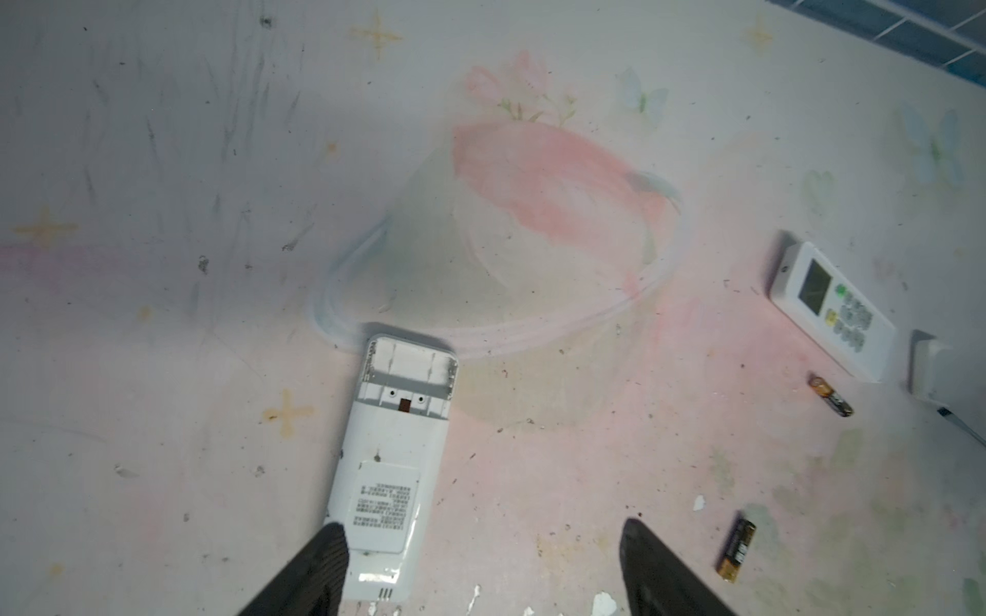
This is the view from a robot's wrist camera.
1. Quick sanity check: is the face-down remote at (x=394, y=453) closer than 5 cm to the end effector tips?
Nope
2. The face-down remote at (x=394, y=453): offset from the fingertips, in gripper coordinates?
4.4 cm to the left, 4.9 cm down and 8.0 cm forward
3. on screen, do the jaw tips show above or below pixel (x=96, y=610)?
Above
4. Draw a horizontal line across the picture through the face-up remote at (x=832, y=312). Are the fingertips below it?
Yep
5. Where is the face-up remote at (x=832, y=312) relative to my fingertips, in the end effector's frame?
29.5 cm to the right, 2.3 cm down and 19.8 cm forward
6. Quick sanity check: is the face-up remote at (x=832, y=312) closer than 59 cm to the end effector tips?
Yep
